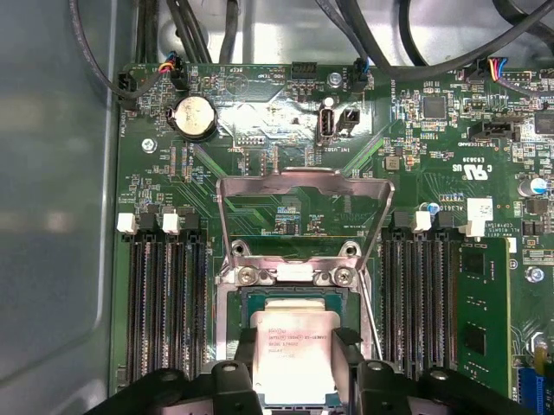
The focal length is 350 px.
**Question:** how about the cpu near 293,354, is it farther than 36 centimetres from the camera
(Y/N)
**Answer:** N

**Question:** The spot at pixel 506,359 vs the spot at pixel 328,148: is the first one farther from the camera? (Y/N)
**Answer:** N

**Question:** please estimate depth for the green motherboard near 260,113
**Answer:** 17.7 centimetres

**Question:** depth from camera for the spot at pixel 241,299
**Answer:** 16.7 centimetres

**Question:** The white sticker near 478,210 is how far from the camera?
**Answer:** 17.3 centimetres

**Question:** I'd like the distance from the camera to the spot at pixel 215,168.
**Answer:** 17.4 centimetres

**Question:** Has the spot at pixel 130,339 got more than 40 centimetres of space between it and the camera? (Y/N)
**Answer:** N

